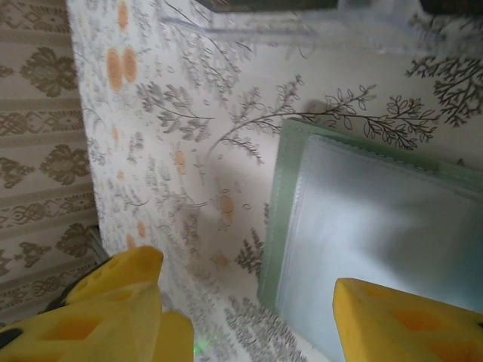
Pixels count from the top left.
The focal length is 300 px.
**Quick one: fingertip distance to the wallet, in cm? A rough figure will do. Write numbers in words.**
five centimetres

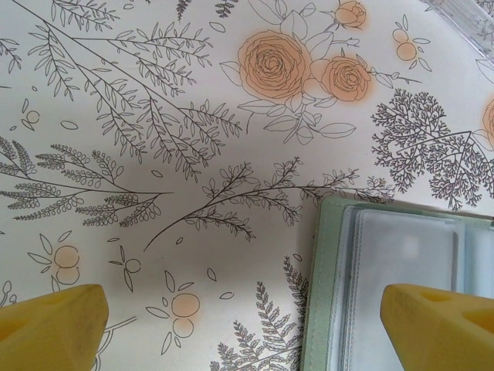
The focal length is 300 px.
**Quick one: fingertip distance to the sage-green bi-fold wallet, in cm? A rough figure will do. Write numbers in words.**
eight centimetres

